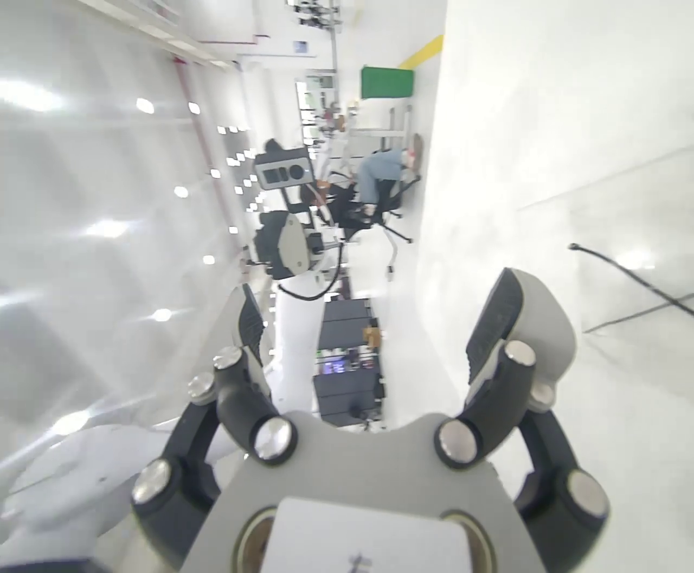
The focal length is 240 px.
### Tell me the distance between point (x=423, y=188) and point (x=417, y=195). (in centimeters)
16cm

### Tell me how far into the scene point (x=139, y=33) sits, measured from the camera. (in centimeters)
445cm

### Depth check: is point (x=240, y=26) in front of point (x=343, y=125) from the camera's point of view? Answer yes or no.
No

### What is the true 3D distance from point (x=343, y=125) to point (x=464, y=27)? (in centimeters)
254cm

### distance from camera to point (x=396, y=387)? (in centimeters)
382cm

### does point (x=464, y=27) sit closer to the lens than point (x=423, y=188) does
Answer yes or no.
Yes

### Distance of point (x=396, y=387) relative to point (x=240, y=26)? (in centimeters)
788cm

